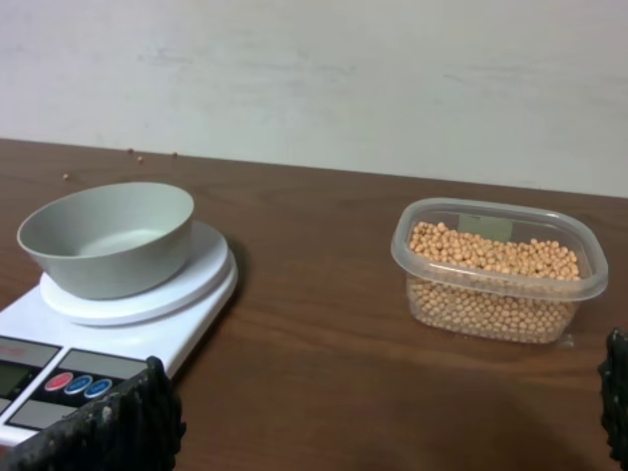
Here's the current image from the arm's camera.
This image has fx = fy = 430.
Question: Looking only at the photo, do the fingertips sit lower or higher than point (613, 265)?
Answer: lower

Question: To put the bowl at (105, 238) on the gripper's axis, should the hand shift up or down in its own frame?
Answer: down

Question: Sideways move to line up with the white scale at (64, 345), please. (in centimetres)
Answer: 21.8 centimetres left

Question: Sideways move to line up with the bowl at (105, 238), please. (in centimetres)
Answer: 23.6 centimetres left

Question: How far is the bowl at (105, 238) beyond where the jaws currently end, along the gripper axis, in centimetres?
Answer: about 26.5 centimetres

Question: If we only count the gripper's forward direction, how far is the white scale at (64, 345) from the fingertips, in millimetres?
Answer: about 167 millimetres

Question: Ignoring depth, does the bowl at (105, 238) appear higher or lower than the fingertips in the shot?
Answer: higher

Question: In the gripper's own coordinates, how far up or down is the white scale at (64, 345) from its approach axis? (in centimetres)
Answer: 12.1 centimetres down

